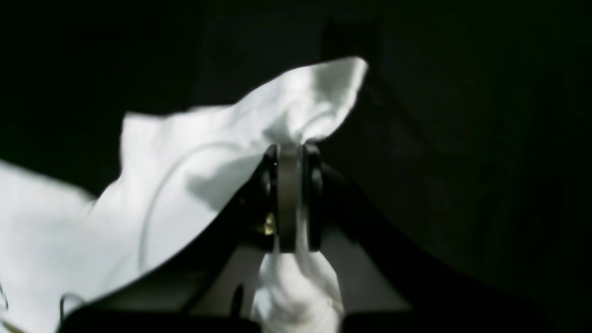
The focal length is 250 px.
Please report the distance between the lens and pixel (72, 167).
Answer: About 7 inches
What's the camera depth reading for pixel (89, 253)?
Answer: About 6 inches
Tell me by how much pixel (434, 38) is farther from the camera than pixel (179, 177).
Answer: About 1 inch
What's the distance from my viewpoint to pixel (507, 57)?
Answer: About 7 inches
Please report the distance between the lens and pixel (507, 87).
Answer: About 7 inches
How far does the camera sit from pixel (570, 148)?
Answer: About 7 inches
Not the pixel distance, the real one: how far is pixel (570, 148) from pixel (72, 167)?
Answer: About 14 inches
